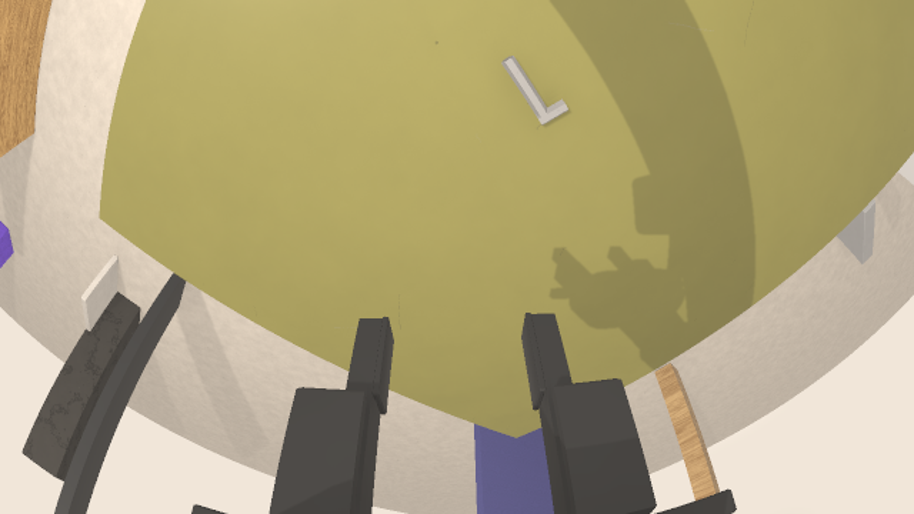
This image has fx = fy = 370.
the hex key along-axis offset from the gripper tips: 15.5 centimeters
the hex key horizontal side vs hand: right
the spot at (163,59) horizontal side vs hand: left
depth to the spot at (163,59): 17.8 centimeters
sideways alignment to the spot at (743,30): right by 20.3 centimeters
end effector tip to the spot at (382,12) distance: 18.5 centimeters
